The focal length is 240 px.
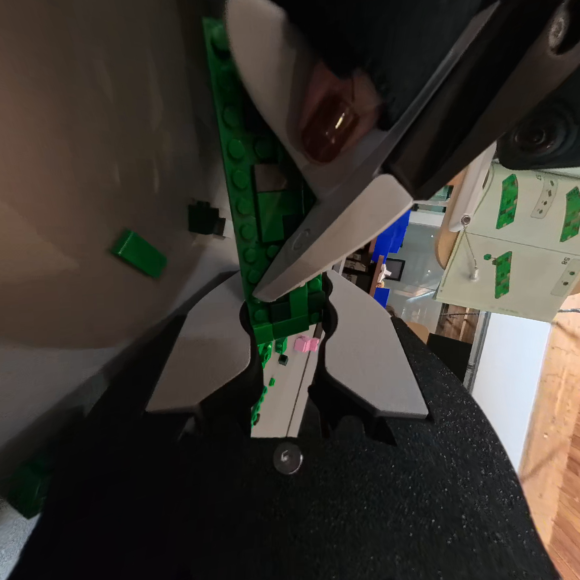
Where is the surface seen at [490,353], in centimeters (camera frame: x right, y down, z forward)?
(267.4, 84.8, 324.7)

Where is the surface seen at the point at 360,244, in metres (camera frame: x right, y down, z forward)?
(0.020, -0.013, 0.070)

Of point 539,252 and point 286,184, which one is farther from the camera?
point 539,252

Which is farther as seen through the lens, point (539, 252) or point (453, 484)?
point (539, 252)

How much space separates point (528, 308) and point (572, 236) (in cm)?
10.8

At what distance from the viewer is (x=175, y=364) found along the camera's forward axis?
0.240ft

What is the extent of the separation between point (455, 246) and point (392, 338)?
1.109ft

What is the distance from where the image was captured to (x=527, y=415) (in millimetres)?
3022

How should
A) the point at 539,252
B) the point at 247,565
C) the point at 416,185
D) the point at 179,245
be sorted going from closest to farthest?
the point at 247,565
the point at 416,185
the point at 179,245
the point at 539,252

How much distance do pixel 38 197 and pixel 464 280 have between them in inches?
17.12

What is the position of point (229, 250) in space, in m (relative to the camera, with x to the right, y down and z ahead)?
(-0.030, -0.020, 0.122)

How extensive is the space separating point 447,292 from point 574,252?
0.16m

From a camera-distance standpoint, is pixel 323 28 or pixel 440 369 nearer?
pixel 323 28

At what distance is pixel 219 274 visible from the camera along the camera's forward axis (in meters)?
0.12

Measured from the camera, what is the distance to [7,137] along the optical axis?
45mm

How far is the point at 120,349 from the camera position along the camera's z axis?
79mm

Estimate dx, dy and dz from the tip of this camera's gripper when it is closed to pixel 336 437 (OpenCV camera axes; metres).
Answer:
(0.010, 0.044, -0.087)

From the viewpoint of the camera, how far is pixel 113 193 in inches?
2.54

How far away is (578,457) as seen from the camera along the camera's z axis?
273.5 centimetres

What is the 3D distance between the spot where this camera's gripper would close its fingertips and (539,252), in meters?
0.39

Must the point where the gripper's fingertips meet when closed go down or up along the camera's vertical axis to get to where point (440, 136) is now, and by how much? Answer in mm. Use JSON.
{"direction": "up", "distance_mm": 26}

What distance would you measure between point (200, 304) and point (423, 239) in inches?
164.76

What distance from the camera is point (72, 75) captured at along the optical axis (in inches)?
2.01

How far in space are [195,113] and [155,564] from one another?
0.11 m

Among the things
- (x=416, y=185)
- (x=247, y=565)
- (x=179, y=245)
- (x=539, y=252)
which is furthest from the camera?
(x=539, y=252)

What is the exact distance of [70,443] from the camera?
7.0 cm

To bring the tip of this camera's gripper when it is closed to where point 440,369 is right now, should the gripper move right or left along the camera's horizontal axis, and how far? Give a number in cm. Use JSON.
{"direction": "right", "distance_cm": 4.5}
